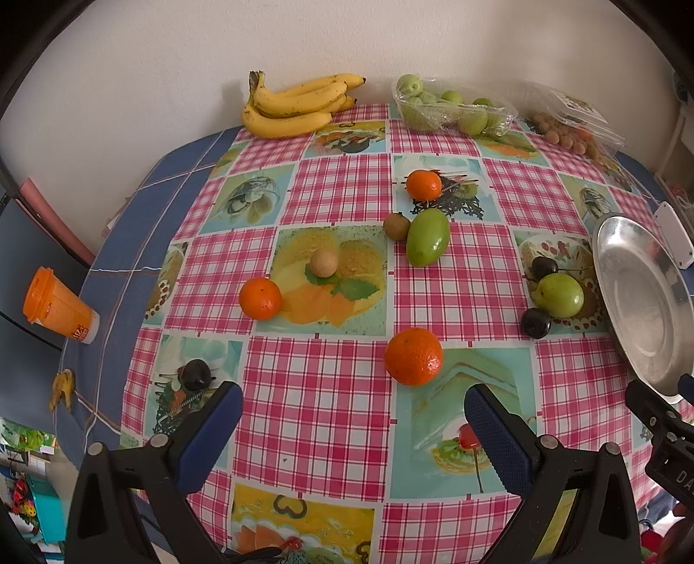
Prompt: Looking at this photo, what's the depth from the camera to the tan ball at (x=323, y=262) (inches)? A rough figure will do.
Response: About 9 in from the camera.

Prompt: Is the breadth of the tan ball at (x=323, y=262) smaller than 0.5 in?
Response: Nope

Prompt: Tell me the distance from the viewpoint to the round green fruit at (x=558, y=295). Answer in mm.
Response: 166 mm.

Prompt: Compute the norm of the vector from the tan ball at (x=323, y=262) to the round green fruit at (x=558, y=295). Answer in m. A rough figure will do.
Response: roughly 0.20 m

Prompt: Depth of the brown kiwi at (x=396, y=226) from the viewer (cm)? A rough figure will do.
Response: Depth: 23 cm.

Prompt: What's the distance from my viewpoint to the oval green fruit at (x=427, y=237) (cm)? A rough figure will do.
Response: The depth is 21 cm.

